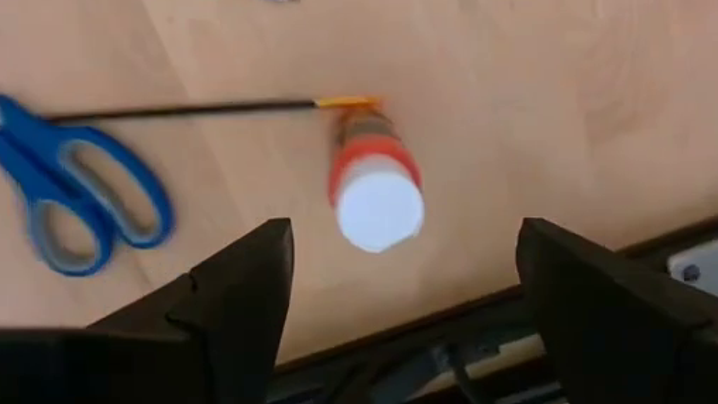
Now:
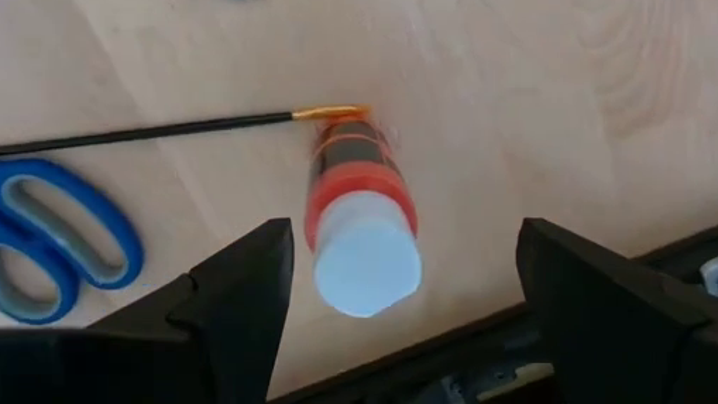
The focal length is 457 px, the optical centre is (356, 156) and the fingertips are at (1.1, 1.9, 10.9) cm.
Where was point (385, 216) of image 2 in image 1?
[395, 172]
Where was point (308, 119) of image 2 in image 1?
[328, 108]
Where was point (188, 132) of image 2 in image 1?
[222, 112]
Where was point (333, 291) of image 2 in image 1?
[354, 227]
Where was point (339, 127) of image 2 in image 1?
[355, 115]
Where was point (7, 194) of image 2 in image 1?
[62, 156]
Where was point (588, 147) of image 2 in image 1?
[573, 149]
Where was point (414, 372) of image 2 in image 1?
[407, 343]
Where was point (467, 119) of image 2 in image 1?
[468, 118]
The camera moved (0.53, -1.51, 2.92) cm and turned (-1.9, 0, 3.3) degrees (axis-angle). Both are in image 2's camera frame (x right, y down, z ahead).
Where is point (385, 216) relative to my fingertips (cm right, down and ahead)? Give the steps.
Match in image 1: (395, 172)
Lens distortion: small
Corrected for the turn = (395, 172) rotated by (1.9, 0, -3.3) degrees = (395, 155)
Disparity in y = 155 − 216 = -61 px
Pixels from centre = 155 − 156 = -1 px
Depth = (focal length × move down − pixels from centre × move ahead) ÷ disparity = (457 × (-1.51) − (-1) × 2.92) ÷ (-61) = (-690.07 − (-2.92)) ÷ (-61) = -687.15 ÷ (-61) = 11.3 cm
Right of the camera = (x − centre x) × depth ÷ focal length = (385 − 356) × 11.3 ÷ 457 = 0.7 cm
Down from the camera = (y − centre y) × depth ÷ focal length = (216 − 156) × 11.3 ÷ 457 = 1.5 cm
From the fingertips = (right, down, depth) − fingertips = (0.7, 1.5, 11.3) − (1.1, 1.9, 10.9) = (-0.4, -0.4, 0.4) cm
Would the fingertips close on that exact spot? yes
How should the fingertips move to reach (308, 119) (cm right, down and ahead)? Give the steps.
Match in image 1: (328, 108)
Lens distortion: small
Corrected for the turn = (328, 108) rotated by (1.9, 0, -3.3) degrees = (325, 94)
Disparity in y = 94 − 119 = -25 px
Pixels from centre = 94 − 156 = -62 px
Depth = (focal length × move down − pixels from centre × move ahead) ÷ disparity = (457 × (-1.51) − (-62) × 2.92) ÷ (-25) = (-690.07 − (-181.04)) ÷ (-25) = -509.03 ÷ (-25) = 20.4 cm
Right of the camera = (x − centre x) × depth ÷ focal length = (308 − 356) × 20.4 ÷ 457 = -2.1 cm
Down from the camera = (y − centre y) × depth ÷ focal length = (119 − 156) × 20.4 ÷ 457 = -1.7 cm
From the fingertips = (right, down, depth) − fingertips = (-2.1, -1.7, 20.4) − (1.1, 1.9, 10.9) = (-3.2, -3.6, 9.5) cm
Would the fingertips close on that exact spot? no
